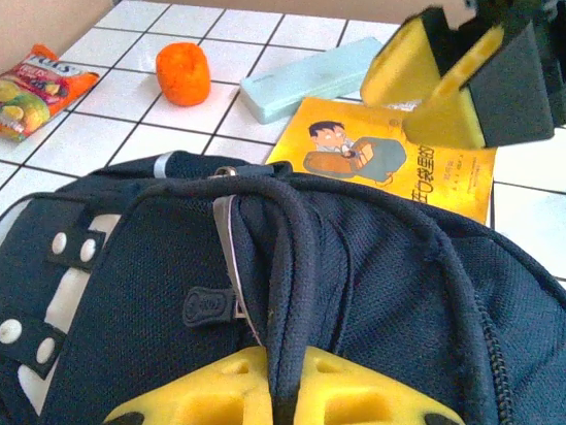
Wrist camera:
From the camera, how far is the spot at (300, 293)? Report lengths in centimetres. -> 8.2
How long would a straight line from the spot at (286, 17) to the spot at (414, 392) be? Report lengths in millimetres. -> 662
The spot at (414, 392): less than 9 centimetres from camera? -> Yep.
